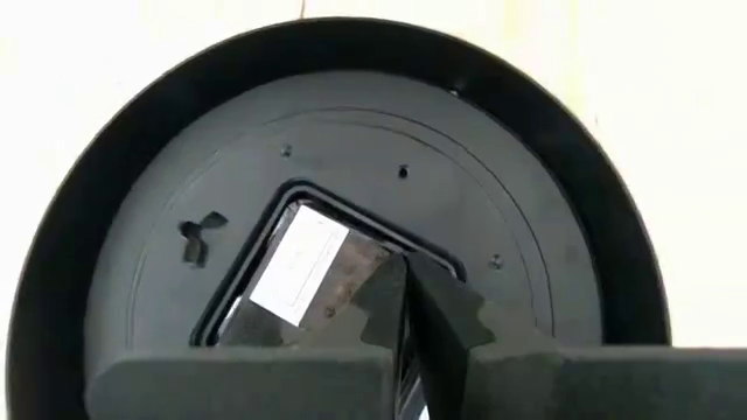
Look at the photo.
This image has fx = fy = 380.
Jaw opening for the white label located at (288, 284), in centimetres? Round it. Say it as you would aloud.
two centimetres
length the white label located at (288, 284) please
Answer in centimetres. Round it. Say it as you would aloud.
four centimetres
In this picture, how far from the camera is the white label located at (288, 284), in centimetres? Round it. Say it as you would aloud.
thirteen centimetres
